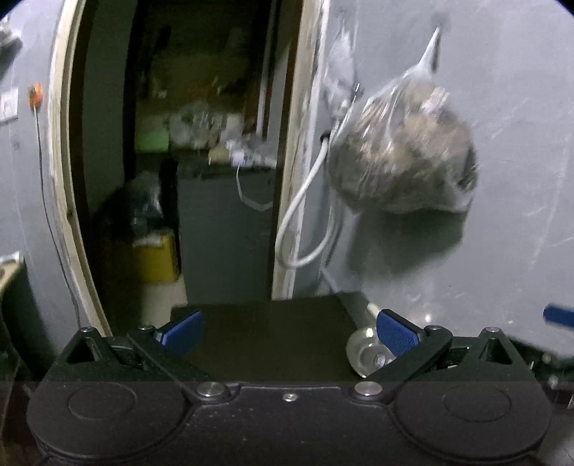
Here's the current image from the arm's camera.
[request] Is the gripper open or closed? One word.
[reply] Open
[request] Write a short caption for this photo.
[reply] A robot gripper faces a dim doorway beside a grey wall with a plastic bag hanging on it.
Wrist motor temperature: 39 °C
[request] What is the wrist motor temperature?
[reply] 39 °C
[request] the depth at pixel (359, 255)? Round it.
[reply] 70 centimeters.
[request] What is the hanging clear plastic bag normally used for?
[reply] It is used for holding or carrying things.
